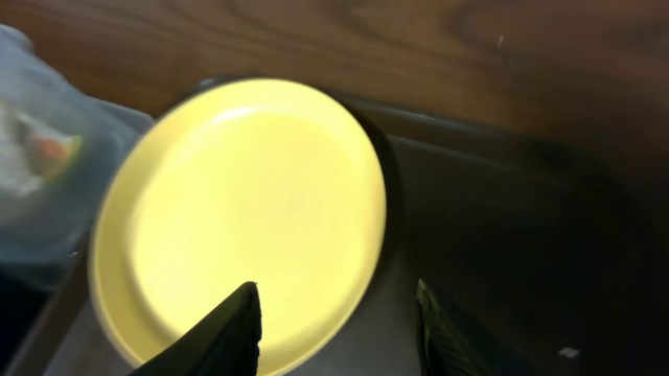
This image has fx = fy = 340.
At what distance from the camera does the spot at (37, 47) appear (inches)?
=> 14 inches
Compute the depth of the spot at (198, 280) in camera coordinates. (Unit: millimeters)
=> 204 millimeters
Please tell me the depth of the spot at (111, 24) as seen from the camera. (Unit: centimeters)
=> 33 centimeters
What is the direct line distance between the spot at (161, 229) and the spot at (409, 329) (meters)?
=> 0.17 meters
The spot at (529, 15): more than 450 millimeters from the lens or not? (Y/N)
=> N
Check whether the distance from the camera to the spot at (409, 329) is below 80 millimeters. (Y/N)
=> N
